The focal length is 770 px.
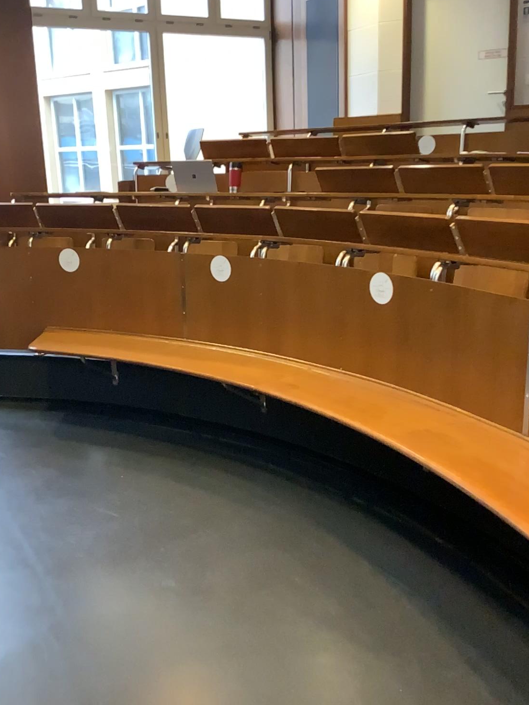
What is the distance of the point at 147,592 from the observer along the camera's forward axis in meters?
2.72

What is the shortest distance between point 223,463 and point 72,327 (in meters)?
1.45

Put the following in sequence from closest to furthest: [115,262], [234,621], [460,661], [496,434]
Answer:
1. [460,661]
2. [234,621]
3. [496,434]
4. [115,262]

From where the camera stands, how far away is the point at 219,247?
160 inches

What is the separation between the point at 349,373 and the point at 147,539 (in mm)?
1170

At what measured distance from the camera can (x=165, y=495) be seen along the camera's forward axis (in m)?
3.49

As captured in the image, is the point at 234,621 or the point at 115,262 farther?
the point at 115,262

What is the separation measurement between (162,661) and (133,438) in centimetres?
193

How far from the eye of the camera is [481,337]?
2.89 meters

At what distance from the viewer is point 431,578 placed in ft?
9.04

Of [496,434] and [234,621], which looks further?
[496,434]

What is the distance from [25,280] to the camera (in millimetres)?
4699

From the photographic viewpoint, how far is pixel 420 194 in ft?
13.4

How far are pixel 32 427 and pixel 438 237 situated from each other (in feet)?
8.28

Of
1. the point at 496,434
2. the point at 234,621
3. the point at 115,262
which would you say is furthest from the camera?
the point at 115,262

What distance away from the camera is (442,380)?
3125mm

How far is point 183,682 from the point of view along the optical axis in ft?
7.45

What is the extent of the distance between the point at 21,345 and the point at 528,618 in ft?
11.4

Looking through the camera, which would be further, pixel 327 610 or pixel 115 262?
pixel 115 262

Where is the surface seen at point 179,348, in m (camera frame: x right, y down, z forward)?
(-0.45, -0.02, 4.08)

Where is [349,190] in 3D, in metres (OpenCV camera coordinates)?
(0.50, -0.97, 4.53)

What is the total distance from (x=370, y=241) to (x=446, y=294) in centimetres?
63

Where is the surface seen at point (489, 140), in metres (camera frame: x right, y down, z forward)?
(1.43, -1.36, 4.83)
